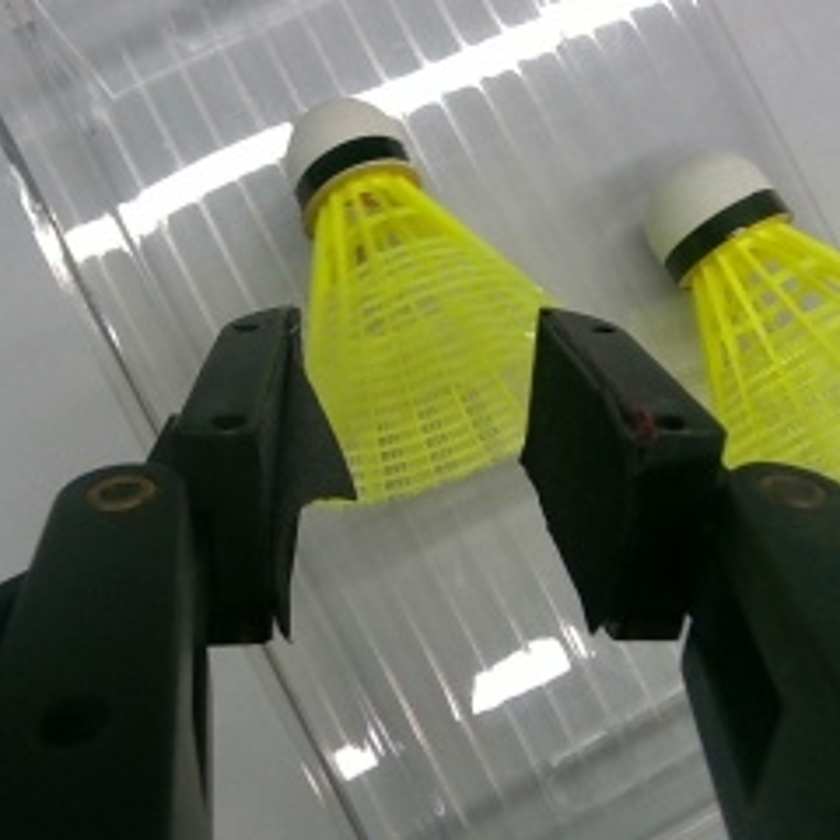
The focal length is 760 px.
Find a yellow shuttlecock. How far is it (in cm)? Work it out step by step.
Pixel: (421, 309)
Edge pixels: (336, 103), (479, 468)
Apparent size = √((479 − 336)² + (468 − 103)²) = 392 px
Physical size ≈ 8.5 cm
Distance = focal length × physical size / apparent size = 760 × 8.5 / 392 = 16.5 cm
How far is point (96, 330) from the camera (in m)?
0.17
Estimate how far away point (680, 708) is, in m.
0.18
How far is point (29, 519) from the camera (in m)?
0.17
